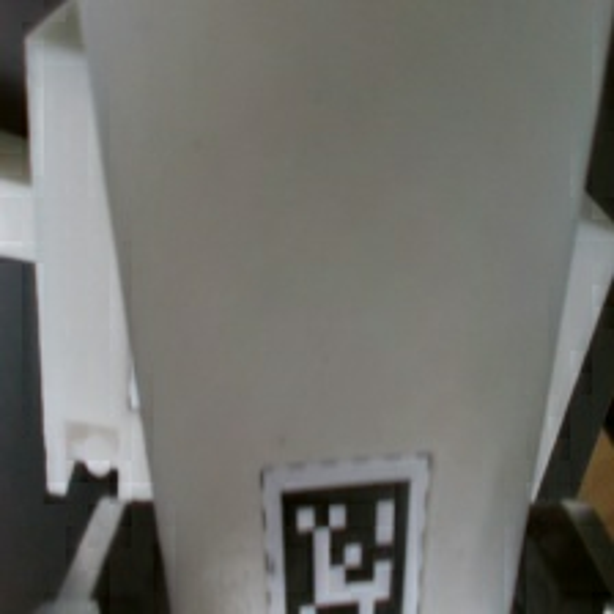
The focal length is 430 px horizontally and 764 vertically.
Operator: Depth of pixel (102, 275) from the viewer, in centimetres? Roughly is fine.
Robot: 9
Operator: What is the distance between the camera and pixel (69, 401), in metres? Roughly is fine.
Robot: 0.09
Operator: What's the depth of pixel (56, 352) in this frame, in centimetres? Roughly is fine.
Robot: 9
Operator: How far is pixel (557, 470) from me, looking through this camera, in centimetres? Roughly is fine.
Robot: 30
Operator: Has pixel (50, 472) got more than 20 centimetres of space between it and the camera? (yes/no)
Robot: No
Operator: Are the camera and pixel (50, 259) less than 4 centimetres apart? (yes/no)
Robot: No
